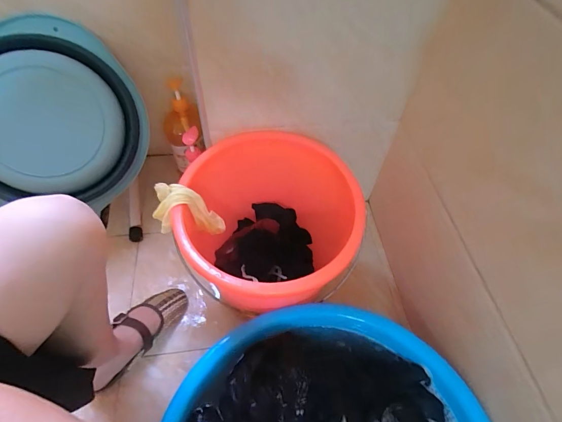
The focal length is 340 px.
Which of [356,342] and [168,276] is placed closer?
[356,342]

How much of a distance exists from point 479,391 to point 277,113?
59.6 centimetres

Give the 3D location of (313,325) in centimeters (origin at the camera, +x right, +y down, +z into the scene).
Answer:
(5.8, 20.2, 59.1)

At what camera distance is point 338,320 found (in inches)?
23.09

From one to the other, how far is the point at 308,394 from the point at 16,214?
1.523 ft

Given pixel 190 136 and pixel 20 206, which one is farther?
pixel 190 136

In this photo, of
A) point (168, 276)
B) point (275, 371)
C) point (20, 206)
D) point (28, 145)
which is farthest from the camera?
point (168, 276)

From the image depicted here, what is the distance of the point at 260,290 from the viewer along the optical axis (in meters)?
0.469

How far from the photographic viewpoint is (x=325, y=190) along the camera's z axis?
2.265 feet

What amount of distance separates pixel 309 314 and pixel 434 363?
215 millimetres

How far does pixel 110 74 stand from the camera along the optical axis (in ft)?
2.243

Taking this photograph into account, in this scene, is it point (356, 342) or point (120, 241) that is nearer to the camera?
point (356, 342)

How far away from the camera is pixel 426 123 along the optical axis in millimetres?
665

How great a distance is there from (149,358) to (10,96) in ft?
1.871

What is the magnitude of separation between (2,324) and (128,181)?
0.460 metres

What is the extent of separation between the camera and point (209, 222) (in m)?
0.601

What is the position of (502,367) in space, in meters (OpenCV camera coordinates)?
(0.316, 0.224, 0.478)

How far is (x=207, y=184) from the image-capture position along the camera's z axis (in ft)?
2.325

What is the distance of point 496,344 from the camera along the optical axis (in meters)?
0.496

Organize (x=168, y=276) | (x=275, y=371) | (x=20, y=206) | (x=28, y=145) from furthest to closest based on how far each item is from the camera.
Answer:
(x=168, y=276)
(x=28, y=145)
(x=275, y=371)
(x=20, y=206)

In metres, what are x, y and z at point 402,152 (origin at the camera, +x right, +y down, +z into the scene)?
(0.272, -0.130, 0.749)

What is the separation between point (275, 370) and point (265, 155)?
384mm

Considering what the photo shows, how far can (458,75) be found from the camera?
58.3 cm
